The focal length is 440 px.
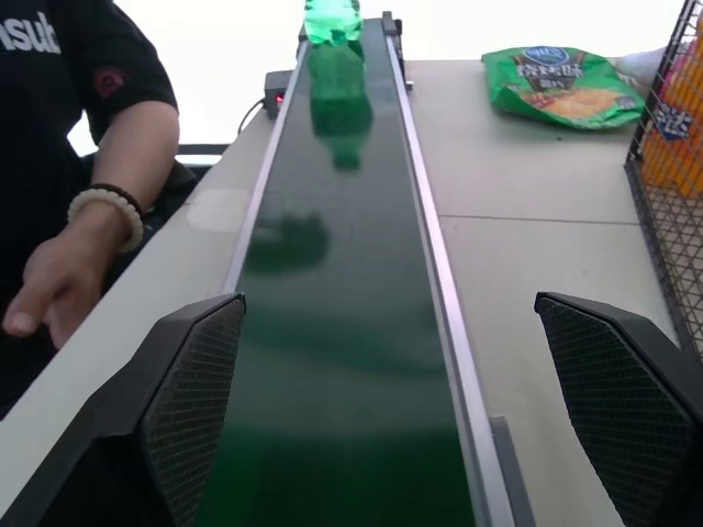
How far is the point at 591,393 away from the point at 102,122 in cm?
60.8

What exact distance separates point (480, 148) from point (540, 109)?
97 mm

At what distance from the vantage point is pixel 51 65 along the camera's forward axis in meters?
0.449

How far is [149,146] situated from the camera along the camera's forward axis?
51.4 cm

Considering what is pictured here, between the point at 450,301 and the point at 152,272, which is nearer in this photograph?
the point at 450,301

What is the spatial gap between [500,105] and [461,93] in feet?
0.236

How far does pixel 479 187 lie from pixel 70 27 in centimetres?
47.6

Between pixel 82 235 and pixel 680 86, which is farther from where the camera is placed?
pixel 82 235

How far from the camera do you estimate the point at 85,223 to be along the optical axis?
0.398 metres

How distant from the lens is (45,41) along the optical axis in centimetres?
44.3

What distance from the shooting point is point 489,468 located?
4.76 inches

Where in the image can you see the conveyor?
[339,361]

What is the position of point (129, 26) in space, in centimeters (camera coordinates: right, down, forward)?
(-27.6, -29.5, 53.2)

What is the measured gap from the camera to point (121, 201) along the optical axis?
425mm

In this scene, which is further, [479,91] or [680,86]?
[479,91]

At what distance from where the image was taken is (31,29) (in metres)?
0.426

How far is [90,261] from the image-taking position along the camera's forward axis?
1.253ft

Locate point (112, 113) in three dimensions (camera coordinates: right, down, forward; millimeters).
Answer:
(-293, -186, 528)
